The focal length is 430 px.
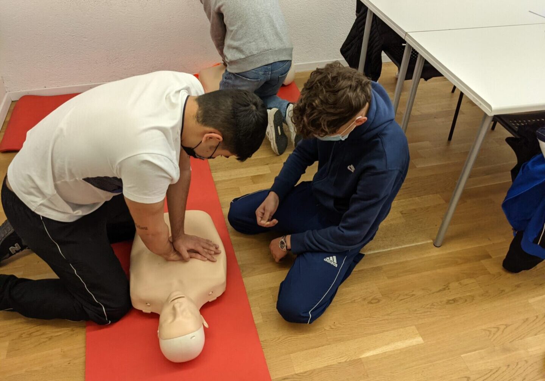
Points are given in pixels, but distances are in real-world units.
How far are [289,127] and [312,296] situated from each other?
1051 mm

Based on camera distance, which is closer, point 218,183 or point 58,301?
point 58,301

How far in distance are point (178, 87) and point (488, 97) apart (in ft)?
3.21

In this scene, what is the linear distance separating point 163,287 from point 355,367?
70 cm

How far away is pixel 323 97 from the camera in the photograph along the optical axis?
4.03ft

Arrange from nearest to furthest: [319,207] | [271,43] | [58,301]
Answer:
[58,301] < [319,207] < [271,43]

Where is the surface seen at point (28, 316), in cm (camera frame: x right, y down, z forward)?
(-85, 44, 149)

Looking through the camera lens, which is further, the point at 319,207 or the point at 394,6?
the point at 394,6

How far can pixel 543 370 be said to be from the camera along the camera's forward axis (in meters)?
1.44

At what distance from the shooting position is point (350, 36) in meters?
2.32

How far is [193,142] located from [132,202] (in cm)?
23

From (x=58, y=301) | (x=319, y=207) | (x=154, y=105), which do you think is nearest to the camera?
(x=154, y=105)

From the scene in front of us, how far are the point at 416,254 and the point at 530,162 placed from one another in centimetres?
56

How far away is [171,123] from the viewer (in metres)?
1.10

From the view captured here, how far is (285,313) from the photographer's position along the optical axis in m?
1.48

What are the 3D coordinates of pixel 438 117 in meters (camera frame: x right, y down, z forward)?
(0.99, -0.44, 2.57)

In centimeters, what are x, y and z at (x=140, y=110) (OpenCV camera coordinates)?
(-33, -20, 109)

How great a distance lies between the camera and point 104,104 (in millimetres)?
1116

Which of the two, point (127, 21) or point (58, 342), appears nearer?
point (58, 342)

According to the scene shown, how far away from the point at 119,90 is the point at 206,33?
169 centimetres

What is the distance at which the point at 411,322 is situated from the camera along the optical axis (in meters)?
1.56

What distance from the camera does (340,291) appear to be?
1655 mm

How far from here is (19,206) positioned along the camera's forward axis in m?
1.29
